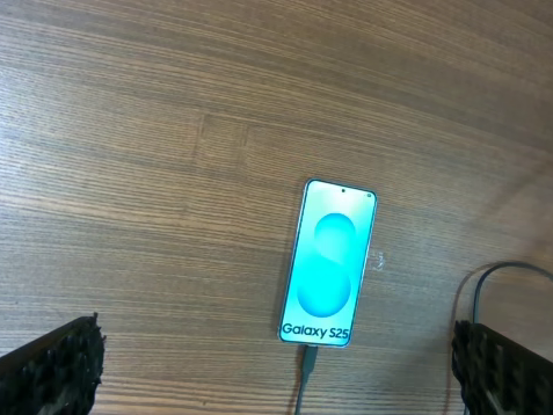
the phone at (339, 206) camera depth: 34.0 cm
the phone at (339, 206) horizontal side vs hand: right
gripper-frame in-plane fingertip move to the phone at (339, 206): right: 4.9 cm / down: 7.7 cm
